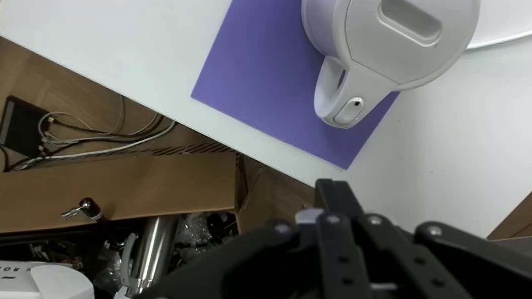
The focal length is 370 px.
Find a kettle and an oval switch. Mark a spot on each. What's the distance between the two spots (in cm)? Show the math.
Kettle: at (408, 58), depth ~ 31.5 cm
Oval switch: at (346, 111), depth ~ 34.5 cm
Difference across the image ~ 6.2 cm
Depth difference = 34.5 - 31.5 = 3.0 cm
Total distance = sqrt(difference across the image**2 + depth difference**2) = sqrt(6.2**2 + 3.0**2) = 6.9 cm
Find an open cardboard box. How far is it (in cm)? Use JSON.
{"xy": [170, 187], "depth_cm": 95.0}
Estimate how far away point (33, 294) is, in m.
0.833
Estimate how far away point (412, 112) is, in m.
0.527
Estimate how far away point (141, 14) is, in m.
0.458
